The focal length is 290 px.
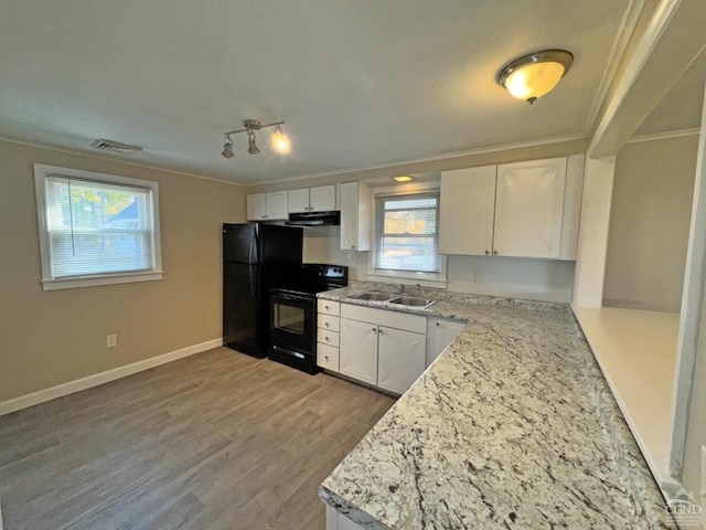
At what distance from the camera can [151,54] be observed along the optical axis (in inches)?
51.1

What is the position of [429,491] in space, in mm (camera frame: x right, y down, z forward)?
(184, 544, 692)

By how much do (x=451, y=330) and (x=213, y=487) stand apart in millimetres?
1973

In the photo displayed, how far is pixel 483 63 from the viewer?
133cm

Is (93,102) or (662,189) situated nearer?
(93,102)

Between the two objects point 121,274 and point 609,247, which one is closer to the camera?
point 609,247

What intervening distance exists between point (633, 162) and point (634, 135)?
195mm

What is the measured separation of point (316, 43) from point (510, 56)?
33.8 inches

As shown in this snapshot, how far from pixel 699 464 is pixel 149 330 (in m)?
4.14

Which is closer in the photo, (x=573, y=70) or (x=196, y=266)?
(x=573, y=70)

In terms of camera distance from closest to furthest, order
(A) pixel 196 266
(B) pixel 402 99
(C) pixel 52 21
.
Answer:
1. (C) pixel 52 21
2. (B) pixel 402 99
3. (A) pixel 196 266

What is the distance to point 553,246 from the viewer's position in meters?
2.26

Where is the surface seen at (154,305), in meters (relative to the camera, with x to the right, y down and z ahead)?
(-2.33, 0.47, 3.40)

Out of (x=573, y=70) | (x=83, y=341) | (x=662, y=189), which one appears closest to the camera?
(x=573, y=70)

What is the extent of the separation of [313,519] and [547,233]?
2.49 metres

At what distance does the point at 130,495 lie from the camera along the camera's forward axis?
1.70 meters

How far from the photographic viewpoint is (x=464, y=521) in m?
0.62

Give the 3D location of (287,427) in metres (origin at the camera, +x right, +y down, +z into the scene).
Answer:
(-0.53, 1.31, 2.32)

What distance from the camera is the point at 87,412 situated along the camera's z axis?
248 centimetres

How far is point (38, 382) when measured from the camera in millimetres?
2613

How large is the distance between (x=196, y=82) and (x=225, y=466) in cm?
234

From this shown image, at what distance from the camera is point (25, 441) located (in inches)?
83.6

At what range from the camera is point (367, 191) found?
134 inches
